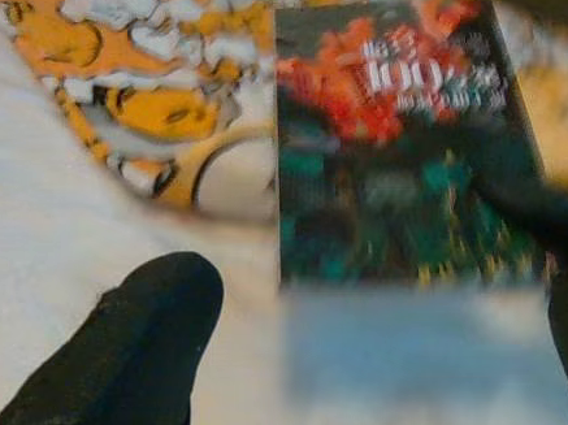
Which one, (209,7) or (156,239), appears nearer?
(156,239)

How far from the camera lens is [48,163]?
486mm

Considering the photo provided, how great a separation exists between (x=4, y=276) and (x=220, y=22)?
1.570 feet

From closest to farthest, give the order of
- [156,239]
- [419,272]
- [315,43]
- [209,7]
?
[419,272] < [315,43] < [156,239] < [209,7]

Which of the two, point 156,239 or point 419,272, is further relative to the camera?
point 156,239

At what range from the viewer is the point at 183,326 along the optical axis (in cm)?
8.6

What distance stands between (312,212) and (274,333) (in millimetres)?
119

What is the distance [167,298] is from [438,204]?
213 mm

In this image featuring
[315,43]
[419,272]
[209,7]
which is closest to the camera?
[419,272]

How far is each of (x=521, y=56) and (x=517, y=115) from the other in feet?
1.89

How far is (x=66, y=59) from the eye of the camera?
24.30 inches

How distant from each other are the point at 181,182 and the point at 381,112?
18.9cm

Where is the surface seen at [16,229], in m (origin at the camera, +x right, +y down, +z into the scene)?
(-0.200, 0.014, 0.422)

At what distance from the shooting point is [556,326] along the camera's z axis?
0.303 feet

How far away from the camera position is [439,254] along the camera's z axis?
0.846 feet

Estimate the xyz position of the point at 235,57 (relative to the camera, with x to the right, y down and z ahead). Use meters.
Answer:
(-0.056, -0.183, 0.655)

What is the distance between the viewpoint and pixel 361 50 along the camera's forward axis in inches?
13.03

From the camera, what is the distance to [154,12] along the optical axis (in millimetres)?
748

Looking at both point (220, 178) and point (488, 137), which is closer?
point (488, 137)

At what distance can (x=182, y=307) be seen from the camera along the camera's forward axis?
0.283 feet

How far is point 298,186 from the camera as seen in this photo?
28.7 cm

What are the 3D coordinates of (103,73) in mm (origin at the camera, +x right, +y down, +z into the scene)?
(-191, -147, 599)

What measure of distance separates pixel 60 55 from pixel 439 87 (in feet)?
1.55
